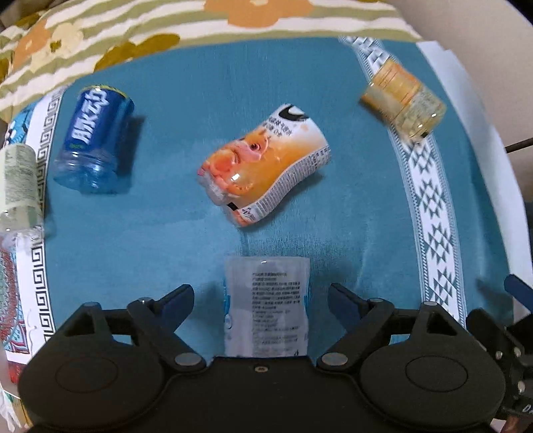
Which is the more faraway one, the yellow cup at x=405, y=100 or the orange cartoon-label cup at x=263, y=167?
The yellow cup.
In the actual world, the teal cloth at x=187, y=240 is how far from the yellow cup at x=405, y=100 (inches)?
About 9.5 in.
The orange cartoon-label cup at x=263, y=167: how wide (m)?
About 0.049 m.
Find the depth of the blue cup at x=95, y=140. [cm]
About 15.5 cm.
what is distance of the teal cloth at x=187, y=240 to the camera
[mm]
About 203 mm.
